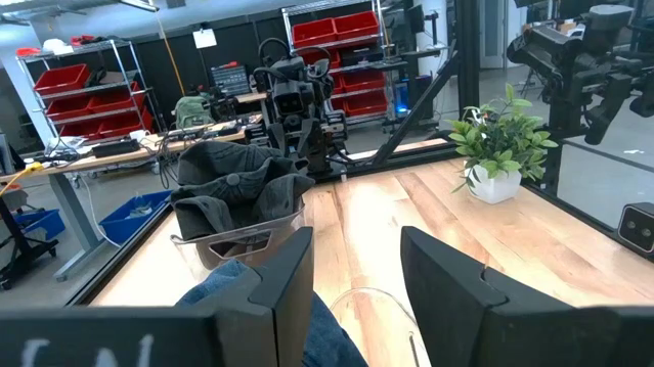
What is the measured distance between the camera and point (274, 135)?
56.8 cm

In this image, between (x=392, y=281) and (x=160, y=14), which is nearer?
(x=392, y=281)

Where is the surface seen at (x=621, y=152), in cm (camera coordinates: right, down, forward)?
(196.6, -20.5, 217.3)

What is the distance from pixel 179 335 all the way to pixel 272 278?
3.6 cm

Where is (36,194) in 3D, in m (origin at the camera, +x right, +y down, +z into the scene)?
(-2.907, 0.113, 3.300)

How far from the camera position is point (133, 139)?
87.80 inches

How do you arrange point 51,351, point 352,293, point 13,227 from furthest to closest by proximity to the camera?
point 13,227
point 352,293
point 51,351

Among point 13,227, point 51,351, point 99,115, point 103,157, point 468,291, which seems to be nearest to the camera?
point 51,351

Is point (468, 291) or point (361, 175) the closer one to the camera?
point (468, 291)

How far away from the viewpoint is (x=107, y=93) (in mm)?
4104

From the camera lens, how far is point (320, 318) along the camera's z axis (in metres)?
0.227

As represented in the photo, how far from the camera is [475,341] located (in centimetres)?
6.2

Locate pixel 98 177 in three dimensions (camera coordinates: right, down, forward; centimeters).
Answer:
(-288.5, -7.7, 417.7)

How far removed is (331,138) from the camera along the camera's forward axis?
635 millimetres

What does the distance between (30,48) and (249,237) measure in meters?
5.490

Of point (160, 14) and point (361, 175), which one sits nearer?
point (361, 175)

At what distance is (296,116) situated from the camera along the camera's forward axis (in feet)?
1.956

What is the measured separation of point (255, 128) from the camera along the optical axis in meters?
0.600

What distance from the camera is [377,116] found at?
14.695 ft

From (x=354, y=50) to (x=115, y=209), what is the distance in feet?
10.975

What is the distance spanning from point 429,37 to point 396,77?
74.8 centimetres

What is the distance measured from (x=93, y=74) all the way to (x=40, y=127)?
1085 mm

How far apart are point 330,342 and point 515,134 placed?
1.477 ft
